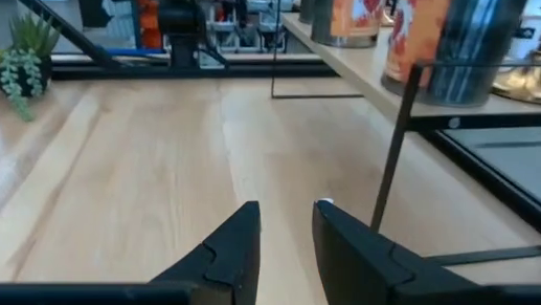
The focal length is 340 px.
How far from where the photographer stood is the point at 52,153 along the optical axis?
16.58 inches

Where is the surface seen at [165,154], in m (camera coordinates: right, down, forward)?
(-0.137, 0.003, 0.439)

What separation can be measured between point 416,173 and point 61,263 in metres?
0.41

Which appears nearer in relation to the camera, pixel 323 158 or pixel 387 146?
pixel 323 158

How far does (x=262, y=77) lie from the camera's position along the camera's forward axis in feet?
2.40

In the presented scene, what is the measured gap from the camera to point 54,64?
65.3 cm

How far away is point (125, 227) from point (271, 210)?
14.7 centimetres

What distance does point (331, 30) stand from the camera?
1.214 feet

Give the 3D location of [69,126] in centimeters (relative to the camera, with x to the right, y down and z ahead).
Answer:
(-29.9, -3.9, 48.9)

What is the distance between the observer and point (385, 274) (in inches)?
2.46

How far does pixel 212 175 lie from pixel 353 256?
0.34 m

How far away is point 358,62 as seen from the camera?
1.072 feet

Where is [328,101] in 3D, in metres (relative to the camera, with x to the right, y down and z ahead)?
(0.105, -0.095, 0.637)

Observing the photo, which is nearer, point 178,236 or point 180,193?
point 178,236

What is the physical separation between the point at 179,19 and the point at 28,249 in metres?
0.48

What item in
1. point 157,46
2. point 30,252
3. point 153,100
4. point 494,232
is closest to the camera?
point 30,252

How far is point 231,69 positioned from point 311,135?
0.950 feet

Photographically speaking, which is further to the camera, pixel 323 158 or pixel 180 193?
pixel 323 158

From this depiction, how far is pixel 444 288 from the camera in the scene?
2.24 inches

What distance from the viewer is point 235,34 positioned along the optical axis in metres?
2.37

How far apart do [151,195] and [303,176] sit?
0.18 m

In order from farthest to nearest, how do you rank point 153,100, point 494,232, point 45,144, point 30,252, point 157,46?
point 157,46, point 153,100, point 45,144, point 494,232, point 30,252

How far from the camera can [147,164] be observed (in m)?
0.42
